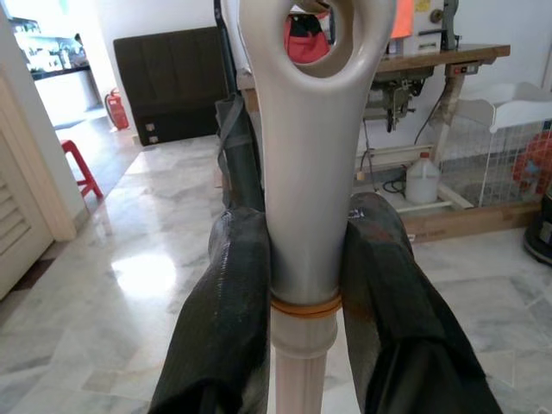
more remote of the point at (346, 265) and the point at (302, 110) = point at (346, 265)
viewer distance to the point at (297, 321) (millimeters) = 96
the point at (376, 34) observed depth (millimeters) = 67
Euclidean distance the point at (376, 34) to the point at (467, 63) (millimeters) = 1425
